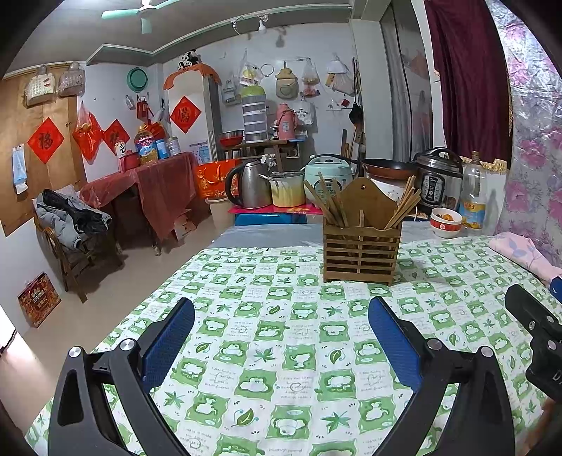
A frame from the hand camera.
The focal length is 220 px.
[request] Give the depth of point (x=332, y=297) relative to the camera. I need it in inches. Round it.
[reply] About 14 in from the camera.
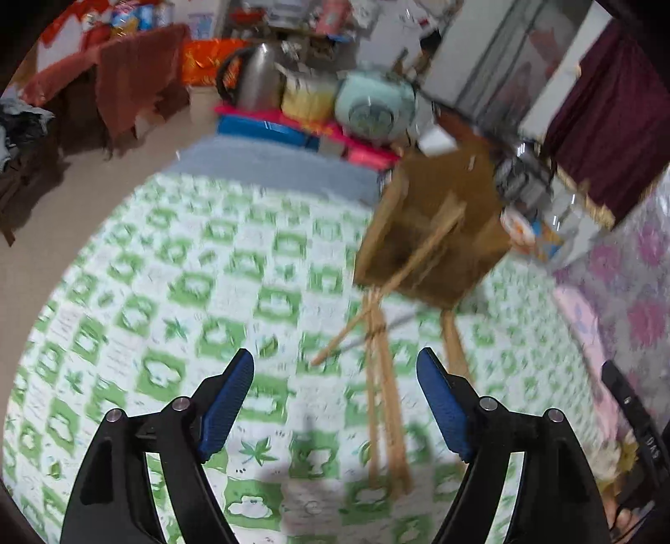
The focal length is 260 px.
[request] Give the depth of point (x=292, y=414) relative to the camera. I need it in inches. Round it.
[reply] About 8 in from the camera.
